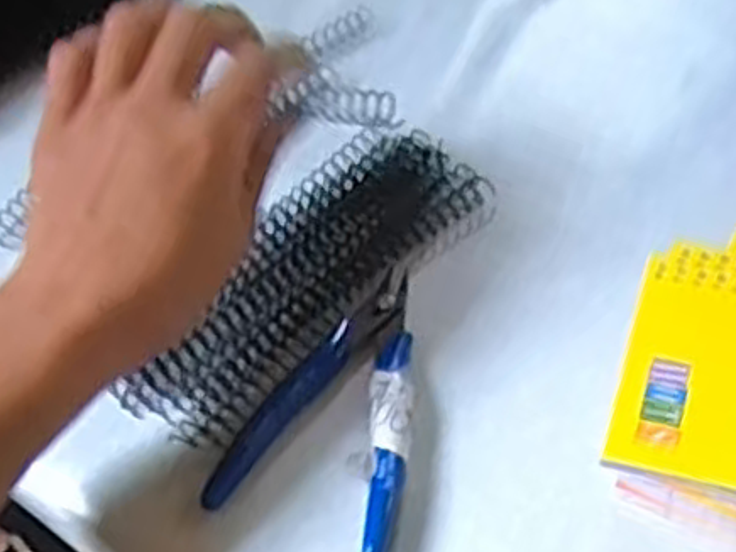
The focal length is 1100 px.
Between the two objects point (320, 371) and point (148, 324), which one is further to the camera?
point (320, 371)

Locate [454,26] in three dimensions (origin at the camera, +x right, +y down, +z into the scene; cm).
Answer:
(4.2, -11.9, 53.5)

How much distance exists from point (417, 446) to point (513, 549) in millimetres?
53

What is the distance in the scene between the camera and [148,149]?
0.36 meters

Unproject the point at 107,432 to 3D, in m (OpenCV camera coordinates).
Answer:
(-0.098, 0.060, 0.417)

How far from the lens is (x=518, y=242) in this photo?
0.45 metres

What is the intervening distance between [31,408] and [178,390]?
0.09 meters

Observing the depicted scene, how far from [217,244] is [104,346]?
5.0 centimetres

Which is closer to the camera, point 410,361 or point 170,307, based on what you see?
point 170,307

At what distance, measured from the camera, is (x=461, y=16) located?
54.0cm

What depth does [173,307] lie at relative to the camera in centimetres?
36.3

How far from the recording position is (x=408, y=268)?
0.45 m

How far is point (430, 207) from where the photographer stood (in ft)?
1.51

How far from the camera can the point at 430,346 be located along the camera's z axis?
1.397 feet

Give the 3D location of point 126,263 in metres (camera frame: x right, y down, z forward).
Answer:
(-0.076, -0.004, 0.351)

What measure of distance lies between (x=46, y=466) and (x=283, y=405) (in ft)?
0.29

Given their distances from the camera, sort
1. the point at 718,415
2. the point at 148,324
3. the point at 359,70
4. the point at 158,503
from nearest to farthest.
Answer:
the point at 718,415 → the point at 148,324 → the point at 158,503 → the point at 359,70

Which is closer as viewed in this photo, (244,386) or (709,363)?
(709,363)

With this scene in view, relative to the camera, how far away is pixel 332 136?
0.48 meters

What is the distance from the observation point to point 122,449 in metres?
0.41

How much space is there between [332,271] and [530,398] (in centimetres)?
9.7

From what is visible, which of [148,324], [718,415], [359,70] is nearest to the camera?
[718,415]

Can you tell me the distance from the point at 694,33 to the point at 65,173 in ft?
0.99
